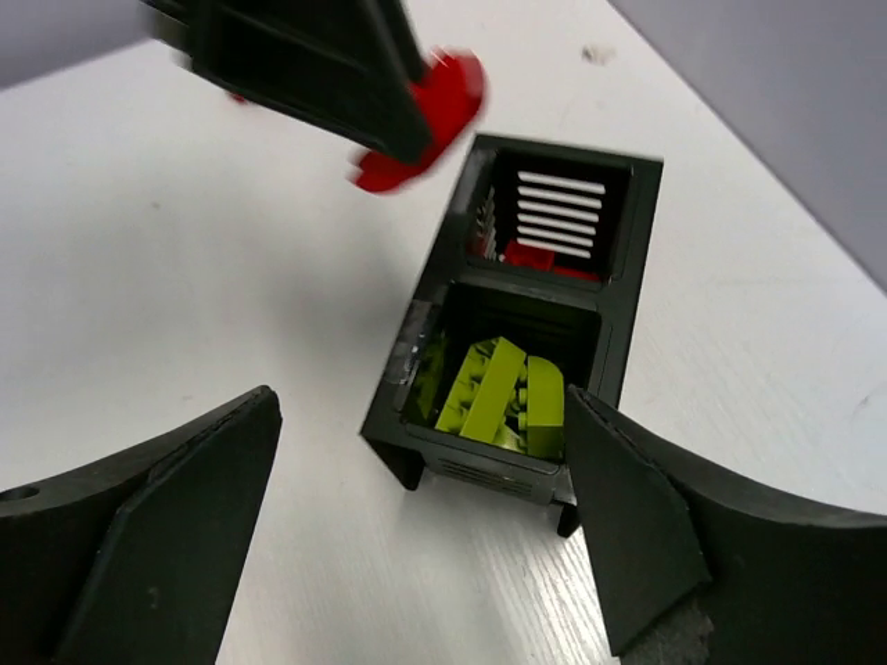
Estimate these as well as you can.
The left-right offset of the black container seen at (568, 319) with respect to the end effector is 6.7 cm to the right.
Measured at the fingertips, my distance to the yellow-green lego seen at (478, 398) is 13.7 cm.
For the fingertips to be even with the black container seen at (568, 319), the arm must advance 9.7 cm.
